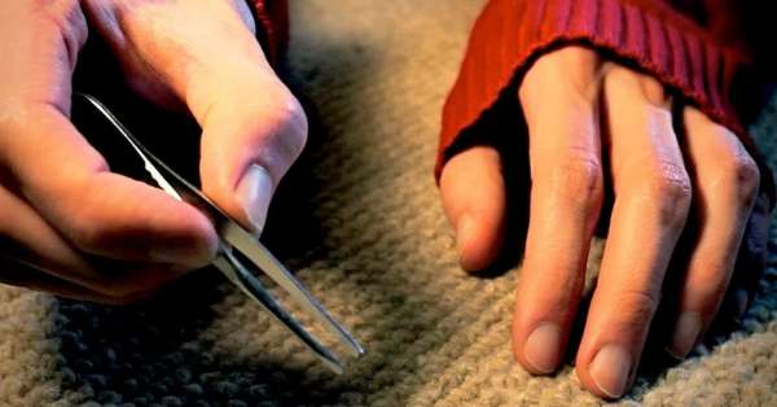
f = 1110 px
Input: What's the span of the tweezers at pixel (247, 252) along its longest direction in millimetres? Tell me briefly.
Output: 88 mm end to end.
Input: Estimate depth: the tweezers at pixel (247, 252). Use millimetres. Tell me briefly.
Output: Around 258 mm.
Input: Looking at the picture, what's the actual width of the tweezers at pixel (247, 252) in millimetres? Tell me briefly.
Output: Around 11 mm across.
